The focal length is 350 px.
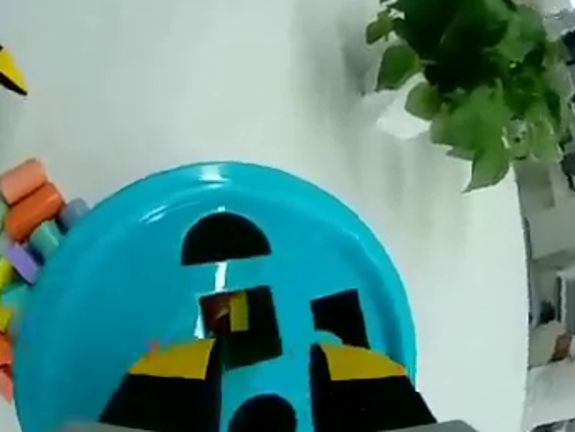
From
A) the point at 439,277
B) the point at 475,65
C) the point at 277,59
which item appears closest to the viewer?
the point at 475,65

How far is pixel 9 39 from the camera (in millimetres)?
266

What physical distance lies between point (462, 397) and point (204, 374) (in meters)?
0.580

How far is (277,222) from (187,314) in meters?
0.058

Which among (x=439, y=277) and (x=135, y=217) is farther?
(x=439, y=277)

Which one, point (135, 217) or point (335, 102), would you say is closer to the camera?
point (135, 217)

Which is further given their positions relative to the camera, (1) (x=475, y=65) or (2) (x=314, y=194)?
(1) (x=475, y=65)

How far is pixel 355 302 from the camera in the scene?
175mm

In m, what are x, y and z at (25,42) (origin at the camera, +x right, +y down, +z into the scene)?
(-0.293, -0.193, 0.277)

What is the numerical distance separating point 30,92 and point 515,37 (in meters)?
0.526

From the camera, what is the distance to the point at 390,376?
89mm

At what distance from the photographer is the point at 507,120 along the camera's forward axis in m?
0.332

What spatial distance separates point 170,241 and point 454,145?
1.182 ft

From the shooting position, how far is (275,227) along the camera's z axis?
0.160 metres

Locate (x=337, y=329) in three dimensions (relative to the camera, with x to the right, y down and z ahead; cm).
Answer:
(2.6, 5.7, 16.8)

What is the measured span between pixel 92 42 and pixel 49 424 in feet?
1.267

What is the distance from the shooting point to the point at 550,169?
2.471 m

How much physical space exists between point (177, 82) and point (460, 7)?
12.98 inches

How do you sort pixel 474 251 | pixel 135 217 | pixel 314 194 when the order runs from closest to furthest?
1. pixel 135 217
2. pixel 314 194
3. pixel 474 251

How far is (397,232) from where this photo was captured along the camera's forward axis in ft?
1.573

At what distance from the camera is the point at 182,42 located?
0.379 metres

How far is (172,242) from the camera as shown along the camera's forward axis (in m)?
0.137

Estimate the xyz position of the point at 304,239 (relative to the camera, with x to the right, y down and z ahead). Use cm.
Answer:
(0.8, 1.1, 16.6)
